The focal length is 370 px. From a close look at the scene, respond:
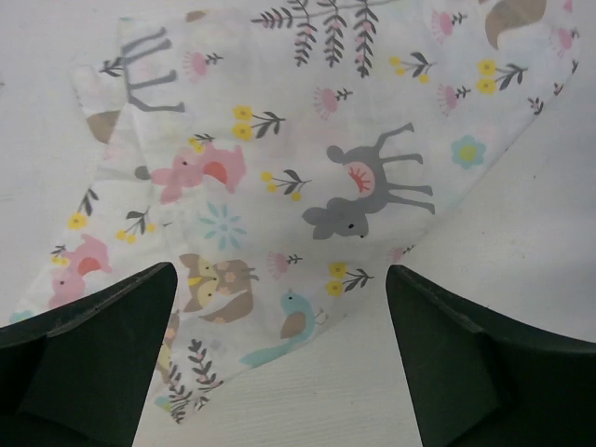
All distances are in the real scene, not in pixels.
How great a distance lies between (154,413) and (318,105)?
299 mm

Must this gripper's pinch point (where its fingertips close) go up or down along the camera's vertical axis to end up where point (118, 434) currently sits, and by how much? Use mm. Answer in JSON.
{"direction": "down", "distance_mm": 41}

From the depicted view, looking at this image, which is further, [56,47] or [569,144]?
[569,144]

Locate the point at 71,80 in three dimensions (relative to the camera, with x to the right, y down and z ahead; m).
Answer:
(-0.172, -0.115, 0.277)

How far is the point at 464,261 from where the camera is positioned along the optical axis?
0.310 m

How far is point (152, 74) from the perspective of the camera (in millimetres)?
278

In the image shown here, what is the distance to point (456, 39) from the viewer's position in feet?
0.928

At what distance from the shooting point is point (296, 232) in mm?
295

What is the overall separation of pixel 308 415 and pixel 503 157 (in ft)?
0.914

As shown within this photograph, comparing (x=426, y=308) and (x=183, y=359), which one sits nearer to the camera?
(x=426, y=308)

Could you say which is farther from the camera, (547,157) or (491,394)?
(547,157)

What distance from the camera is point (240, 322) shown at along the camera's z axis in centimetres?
30.2

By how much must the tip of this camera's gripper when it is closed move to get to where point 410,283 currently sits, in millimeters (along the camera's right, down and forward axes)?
(43, 1, -31)

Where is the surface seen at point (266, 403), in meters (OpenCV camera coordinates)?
(-0.024, 0.155, 0.322)

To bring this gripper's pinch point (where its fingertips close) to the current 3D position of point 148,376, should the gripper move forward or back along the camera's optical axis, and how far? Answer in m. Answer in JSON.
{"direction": "back", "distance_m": 0.026}

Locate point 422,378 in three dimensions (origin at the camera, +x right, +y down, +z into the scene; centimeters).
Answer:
(3.8, 4.5, 10.8)

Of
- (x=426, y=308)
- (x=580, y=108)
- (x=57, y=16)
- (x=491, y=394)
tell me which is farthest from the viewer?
(x=580, y=108)

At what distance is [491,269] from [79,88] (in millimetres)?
367

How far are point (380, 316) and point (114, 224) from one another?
23.5 cm

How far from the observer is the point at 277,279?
0.995 ft

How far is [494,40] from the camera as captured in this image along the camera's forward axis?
284mm

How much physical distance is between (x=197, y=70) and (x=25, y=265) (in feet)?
0.696

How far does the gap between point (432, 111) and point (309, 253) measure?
0.150 metres

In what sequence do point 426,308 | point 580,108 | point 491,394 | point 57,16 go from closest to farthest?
point 491,394 → point 426,308 → point 57,16 → point 580,108

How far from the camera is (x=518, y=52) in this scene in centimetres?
28.6

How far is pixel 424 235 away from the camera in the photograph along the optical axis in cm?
30.1

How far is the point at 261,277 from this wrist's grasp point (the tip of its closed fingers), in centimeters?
15.8
